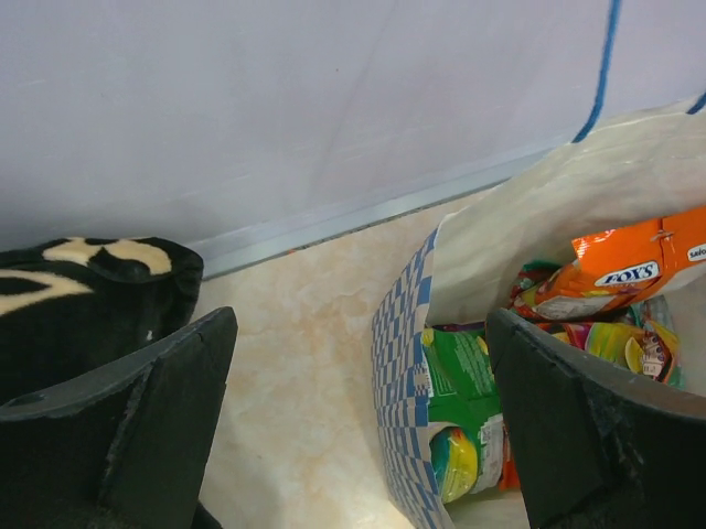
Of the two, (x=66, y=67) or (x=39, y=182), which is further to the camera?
(x=39, y=182)

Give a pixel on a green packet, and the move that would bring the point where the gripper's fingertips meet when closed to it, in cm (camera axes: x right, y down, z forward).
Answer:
(461, 380), offset (7.1, 6.2, 15.3)

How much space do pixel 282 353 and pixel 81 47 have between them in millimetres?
298

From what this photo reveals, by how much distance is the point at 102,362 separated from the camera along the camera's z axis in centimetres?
29.4

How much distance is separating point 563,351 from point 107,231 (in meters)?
0.408

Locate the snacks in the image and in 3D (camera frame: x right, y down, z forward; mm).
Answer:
(601, 336), at (175, 52, 308)

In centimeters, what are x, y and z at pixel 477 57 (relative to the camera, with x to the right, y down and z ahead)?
(10.1, -17.6, 36.3)

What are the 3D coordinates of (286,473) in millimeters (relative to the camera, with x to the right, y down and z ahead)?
(-66, 191, 392)

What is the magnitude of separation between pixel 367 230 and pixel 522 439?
0.386m

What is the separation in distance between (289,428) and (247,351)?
0.283 feet

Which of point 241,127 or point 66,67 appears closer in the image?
point 66,67

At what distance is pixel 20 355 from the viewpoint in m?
0.267

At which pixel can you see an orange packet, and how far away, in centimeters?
[629, 270], 26.9 centimeters

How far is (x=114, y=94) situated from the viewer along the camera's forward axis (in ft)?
0.882

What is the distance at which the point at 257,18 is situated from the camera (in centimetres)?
25.7

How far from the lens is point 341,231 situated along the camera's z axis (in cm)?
48.9

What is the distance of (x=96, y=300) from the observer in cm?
30.1

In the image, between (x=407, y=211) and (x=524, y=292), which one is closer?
(x=524, y=292)

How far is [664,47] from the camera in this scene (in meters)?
0.456

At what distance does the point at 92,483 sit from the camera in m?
0.073
